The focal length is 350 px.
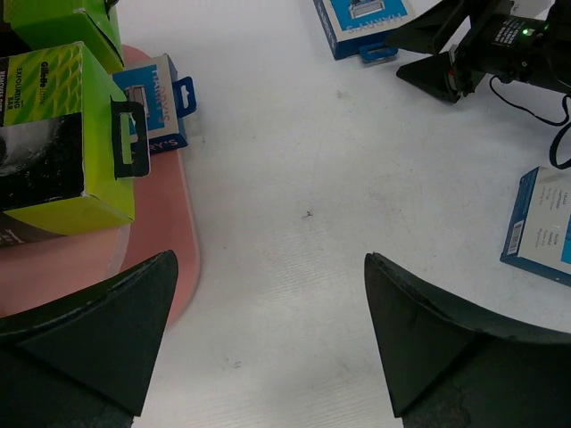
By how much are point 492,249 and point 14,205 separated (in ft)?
1.437

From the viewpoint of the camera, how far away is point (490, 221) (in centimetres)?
40.7

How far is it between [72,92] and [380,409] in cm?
38.3

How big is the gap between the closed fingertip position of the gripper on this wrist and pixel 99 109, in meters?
0.139

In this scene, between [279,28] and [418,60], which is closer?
[418,60]

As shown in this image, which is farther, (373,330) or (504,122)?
(504,122)

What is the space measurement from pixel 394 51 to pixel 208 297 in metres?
0.396

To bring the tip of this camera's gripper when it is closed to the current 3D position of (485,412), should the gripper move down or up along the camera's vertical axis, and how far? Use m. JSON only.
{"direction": "down", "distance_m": 0.019}

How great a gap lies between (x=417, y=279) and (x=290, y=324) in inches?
11.71

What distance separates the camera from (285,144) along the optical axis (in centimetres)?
44.9

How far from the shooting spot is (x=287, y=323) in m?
0.389

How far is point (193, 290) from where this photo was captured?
0.389m

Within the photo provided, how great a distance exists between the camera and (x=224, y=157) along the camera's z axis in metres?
0.449

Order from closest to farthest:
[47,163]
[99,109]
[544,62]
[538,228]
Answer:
[47,163], [99,109], [544,62], [538,228]

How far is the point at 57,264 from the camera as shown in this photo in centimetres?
21.9

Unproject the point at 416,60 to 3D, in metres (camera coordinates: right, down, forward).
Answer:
(0.180, -0.214, 0.472)

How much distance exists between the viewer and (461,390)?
2.75 inches

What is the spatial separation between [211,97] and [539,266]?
0.437m

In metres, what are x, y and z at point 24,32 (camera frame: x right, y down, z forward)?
(-0.157, -0.112, 0.210)

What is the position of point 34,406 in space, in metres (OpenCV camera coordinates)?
(-0.048, 0.036, 0.066)

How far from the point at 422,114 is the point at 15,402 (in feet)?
1.573

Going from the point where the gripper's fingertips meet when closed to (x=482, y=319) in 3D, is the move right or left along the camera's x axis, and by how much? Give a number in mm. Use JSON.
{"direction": "right", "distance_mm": 50}

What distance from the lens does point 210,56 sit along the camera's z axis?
49.4cm

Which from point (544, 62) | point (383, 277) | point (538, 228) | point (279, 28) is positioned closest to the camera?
point (383, 277)

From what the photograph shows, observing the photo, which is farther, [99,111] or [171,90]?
[171,90]

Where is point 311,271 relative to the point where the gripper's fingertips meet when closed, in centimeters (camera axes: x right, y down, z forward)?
(3.7, 4.4, 25.4)

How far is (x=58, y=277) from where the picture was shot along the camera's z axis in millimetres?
217
